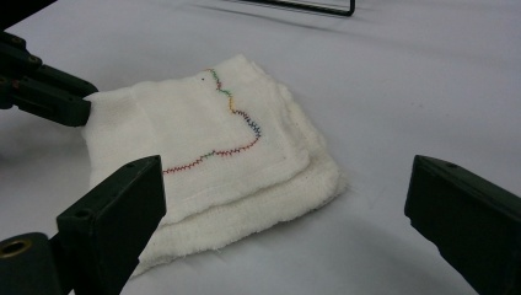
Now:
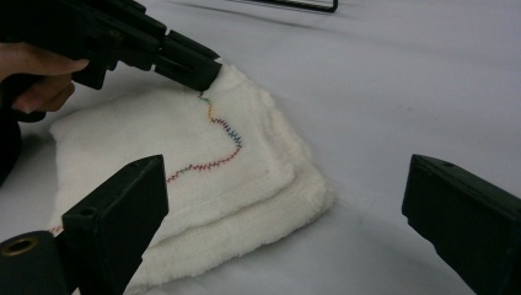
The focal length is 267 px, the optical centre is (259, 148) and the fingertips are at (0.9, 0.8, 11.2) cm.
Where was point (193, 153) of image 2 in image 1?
[216, 140]
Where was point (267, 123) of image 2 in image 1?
[285, 114]
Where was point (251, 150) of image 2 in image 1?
[269, 139]
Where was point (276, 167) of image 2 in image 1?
[292, 154]
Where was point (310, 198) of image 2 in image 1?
[324, 182]
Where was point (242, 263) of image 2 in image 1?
[259, 240]
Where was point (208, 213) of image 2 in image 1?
[229, 193]
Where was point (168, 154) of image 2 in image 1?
[193, 140]
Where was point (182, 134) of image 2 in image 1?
[205, 123]
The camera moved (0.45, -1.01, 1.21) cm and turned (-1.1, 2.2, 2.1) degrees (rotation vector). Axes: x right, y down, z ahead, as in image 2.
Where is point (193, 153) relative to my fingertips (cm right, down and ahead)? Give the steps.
Match in image 1: (216, 140)
Lens distortion: small
With the camera's turn undone = (216, 140) rotated by (1.1, -2.2, -2.1) degrees = (205, 137)
Shift in y = 137 − 153 = -16 px
Pixels from centre = 137 − 148 = -11 px
Depth = (focal length × move down − pixels from centre × move ahead) / shift = (267 × (-1.01) − (-11) × 1.21) / (-16) = (-269.67 − (-13.31)) / (-16) = -256.36 / (-16) = 16.0 cm
Right of the camera = (x − centre x) × depth / focal length = (193 − 259) × 16.0 / 267 = -4.0 cm
Down from the camera = (y − centre y) × depth / focal length = (153 − 148) × 16.0 / 267 = 0.3 cm
From the fingertips = (right, down, depth) − fingertips = (-4.0, 0.3, 16.0) − (0.9, 0.8, 11.2) = (-4.9, -0.5, 4.8) cm
If I closed now, would that point be between the fingertips? no
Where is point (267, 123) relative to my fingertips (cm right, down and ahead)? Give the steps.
Match in image 1: (285, 114)
Lens distortion: small
With the camera's turn undone = (285, 114) rotated by (1.1, -2.2, -2.1) degrees = (273, 108)
Shift in y = 108 − 123 = -15 px
Pixels from centre = 108 − 148 = -40 px
Depth = (focal length × move down − pixels from centre × move ahead) / shift = (267 × (-1.01) − (-40) × 1.21) / (-15) = (-269.67 − (-48.4)) / (-15) = -221.27 / (-15) = 14.8 cm
Right of the camera = (x − centre x) × depth / focal length = (267 − 259) × 14.8 / 267 = 0.4 cm
Down from the camera = (y − centre y) × depth / focal length = (123 − 148) × 14.8 / 267 = -1.4 cm
From the fingertips = (right, down, depth) − fingertips = (0.4, -1.4, 14.8) − (0.9, 0.8, 11.2) = (-0.5, -2.2, 3.6) cm
If I closed now, would that point be between the fingertips? no
